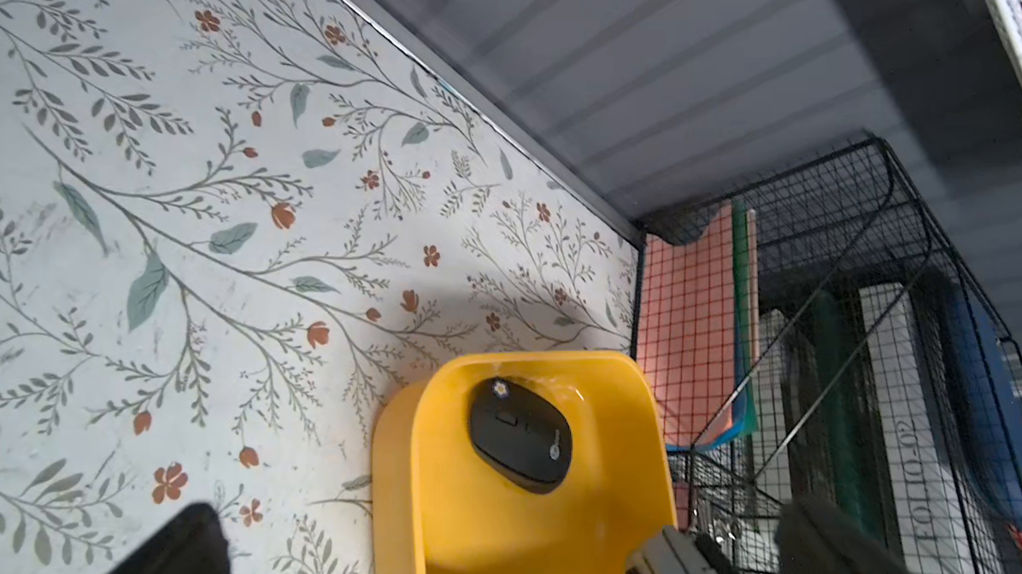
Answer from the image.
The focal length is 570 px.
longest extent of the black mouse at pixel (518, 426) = 89mm
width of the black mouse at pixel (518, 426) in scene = 58mm
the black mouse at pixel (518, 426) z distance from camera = 412mm
